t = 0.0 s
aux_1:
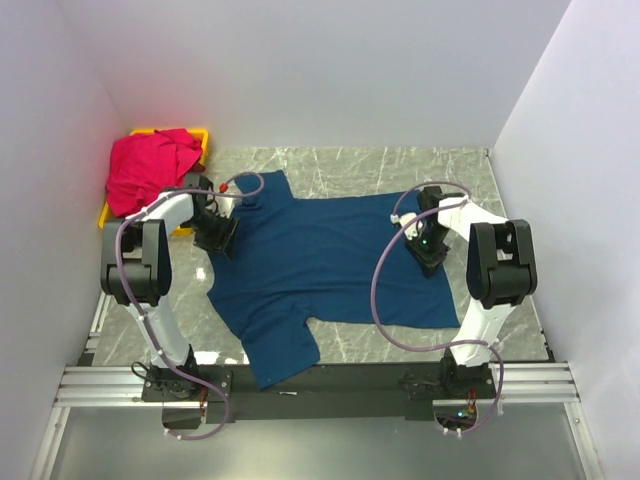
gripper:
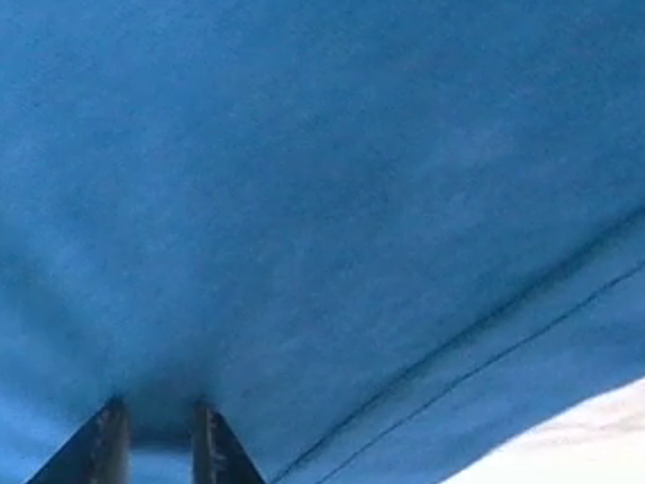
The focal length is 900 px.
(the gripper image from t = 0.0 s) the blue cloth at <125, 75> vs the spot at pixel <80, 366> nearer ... The blue cloth at <125, 75>
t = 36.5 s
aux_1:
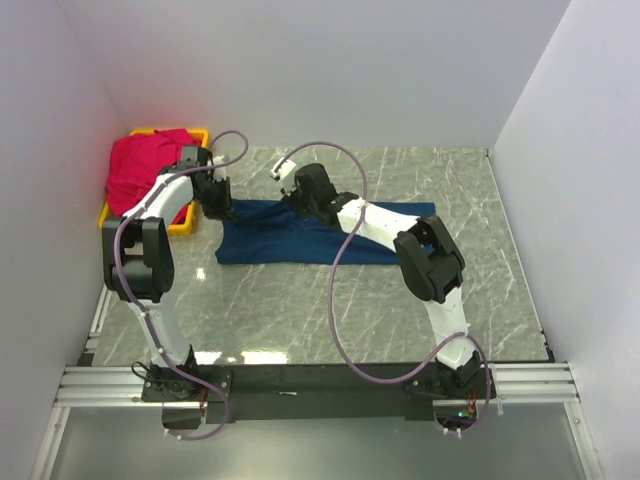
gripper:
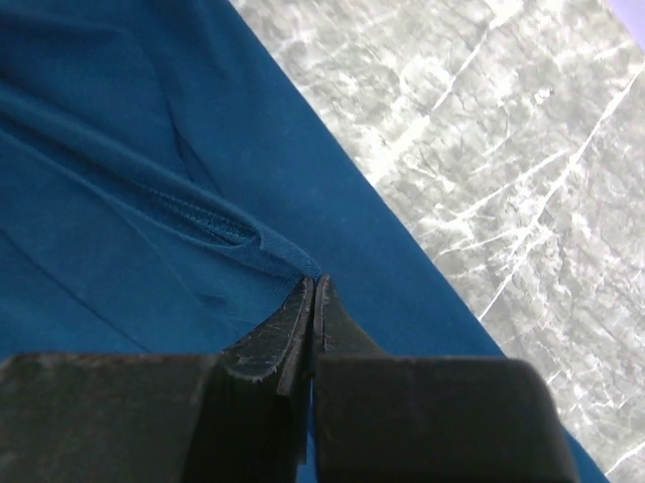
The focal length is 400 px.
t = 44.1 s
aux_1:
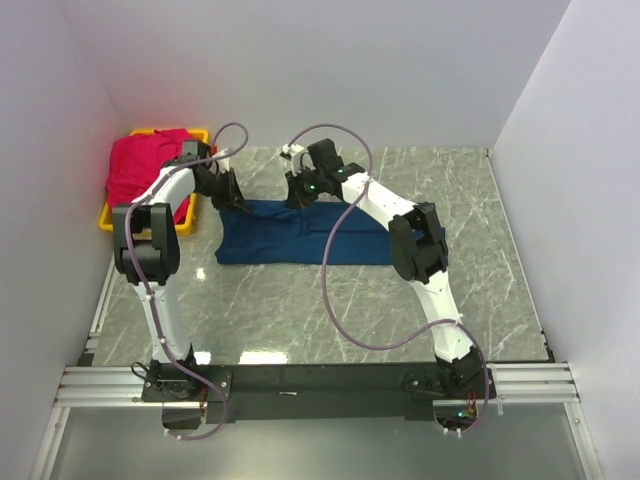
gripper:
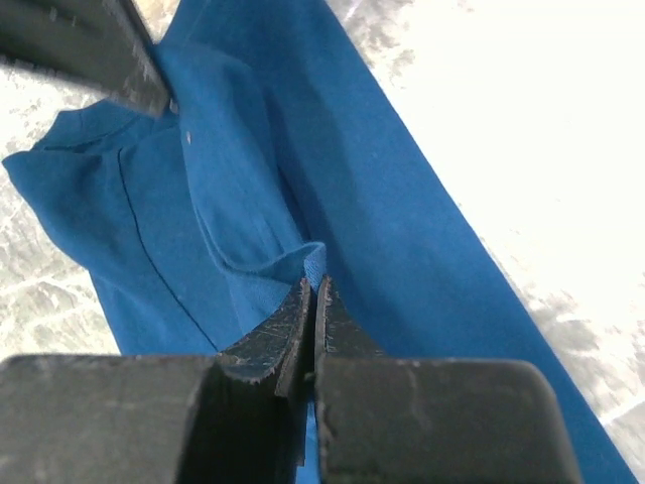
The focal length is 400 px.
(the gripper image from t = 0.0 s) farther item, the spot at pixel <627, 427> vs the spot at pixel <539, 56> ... The spot at pixel <627, 427>
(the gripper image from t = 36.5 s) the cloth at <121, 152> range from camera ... 19.8 cm
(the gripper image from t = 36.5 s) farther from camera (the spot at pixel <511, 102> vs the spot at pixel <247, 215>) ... The spot at pixel <511, 102>
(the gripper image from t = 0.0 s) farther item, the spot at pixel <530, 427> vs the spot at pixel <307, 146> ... The spot at pixel <530, 427>
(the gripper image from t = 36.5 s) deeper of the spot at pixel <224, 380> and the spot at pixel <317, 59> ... The spot at pixel <317, 59>
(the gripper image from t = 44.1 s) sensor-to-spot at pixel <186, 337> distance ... 22.1 cm
